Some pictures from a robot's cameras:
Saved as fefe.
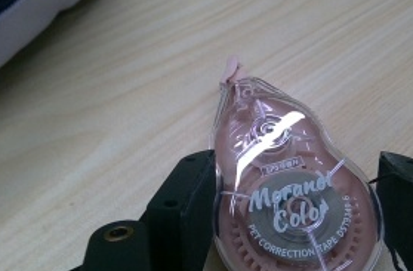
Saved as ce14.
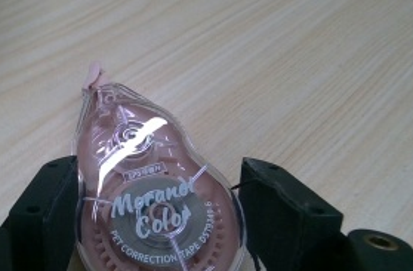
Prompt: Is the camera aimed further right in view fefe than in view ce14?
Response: no

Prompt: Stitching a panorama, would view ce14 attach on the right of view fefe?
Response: yes

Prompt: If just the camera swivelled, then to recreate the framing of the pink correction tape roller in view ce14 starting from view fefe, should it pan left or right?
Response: right

